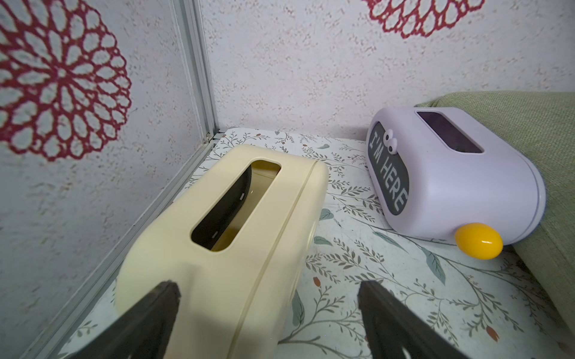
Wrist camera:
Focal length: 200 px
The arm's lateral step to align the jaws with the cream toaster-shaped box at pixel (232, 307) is 0.8 inches left.
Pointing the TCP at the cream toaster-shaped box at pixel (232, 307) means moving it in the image down.
